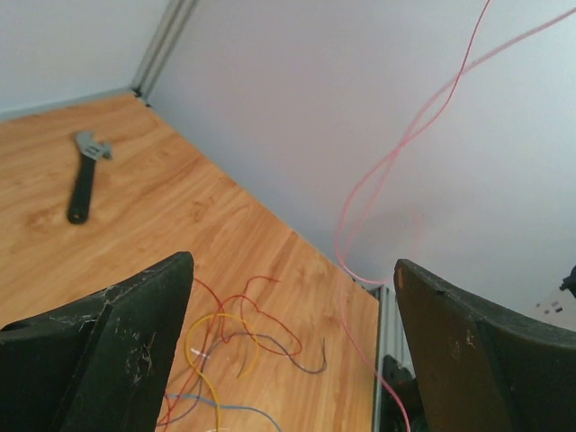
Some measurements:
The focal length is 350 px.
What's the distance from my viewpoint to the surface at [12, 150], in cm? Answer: 46 cm
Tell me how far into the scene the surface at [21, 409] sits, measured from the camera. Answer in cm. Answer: 6 cm
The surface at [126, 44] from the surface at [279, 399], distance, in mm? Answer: 664 mm
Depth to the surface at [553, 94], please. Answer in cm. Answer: 60 cm
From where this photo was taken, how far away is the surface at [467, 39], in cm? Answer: 60 cm
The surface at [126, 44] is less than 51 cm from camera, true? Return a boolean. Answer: False
